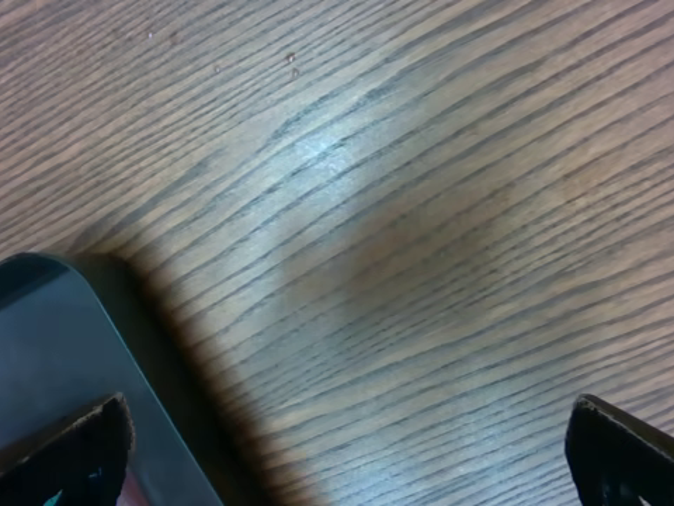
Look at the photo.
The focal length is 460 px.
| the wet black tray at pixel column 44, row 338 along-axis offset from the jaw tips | 10.7 centimetres |
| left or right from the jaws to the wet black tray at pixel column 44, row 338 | Left |
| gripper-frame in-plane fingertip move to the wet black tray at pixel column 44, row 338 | 14.6 centimetres to the left; 5.7 centimetres down |
